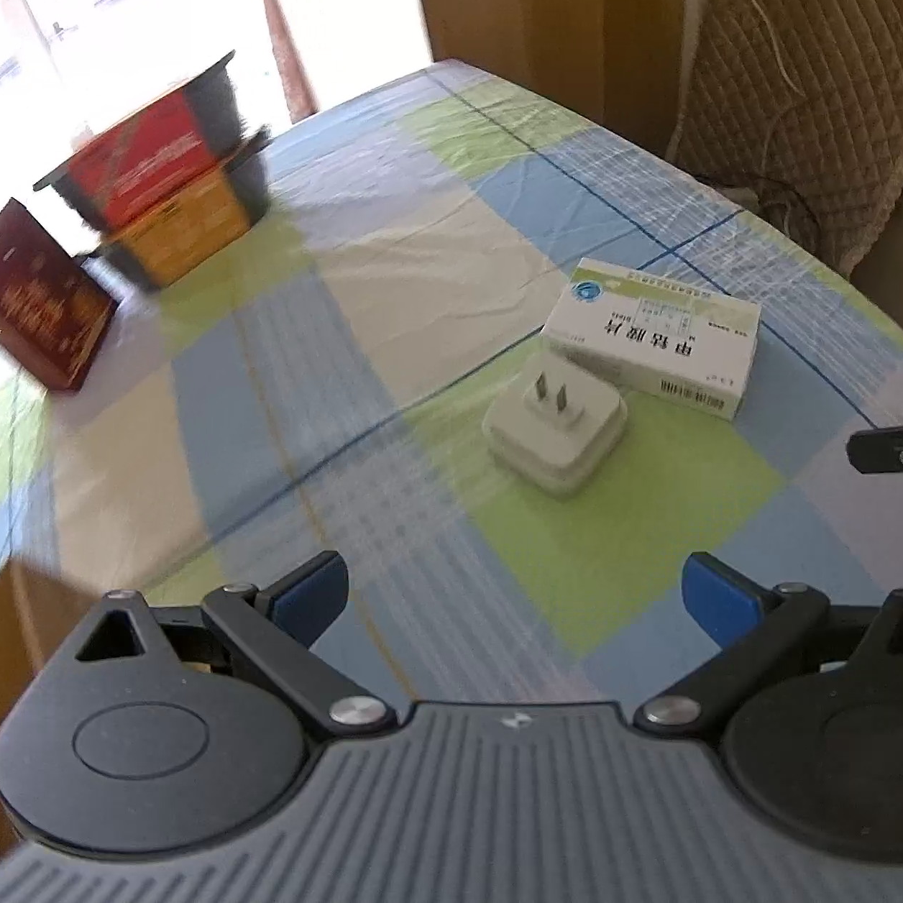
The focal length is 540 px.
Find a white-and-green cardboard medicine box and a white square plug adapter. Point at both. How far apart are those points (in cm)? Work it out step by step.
White-and-green cardboard medicine box: pixel (656, 341), depth ≈ 28.7 cm
White square plug adapter: pixel (557, 428), depth ≈ 26.3 cm
Offset across the image ≈ 7.5 cm
Depth offset = 28.7 - 26.3 = 2.4 cm
Straight-line distance = sqrt(offset across the image^2 + depth offset^2) = sqrt(7.5^2 + 2.4^2) = 7.9 cm
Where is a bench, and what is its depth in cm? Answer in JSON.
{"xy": [397, 205], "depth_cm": 41.4}
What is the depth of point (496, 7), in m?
0.547
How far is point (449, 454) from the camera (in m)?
0.294
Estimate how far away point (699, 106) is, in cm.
74.9
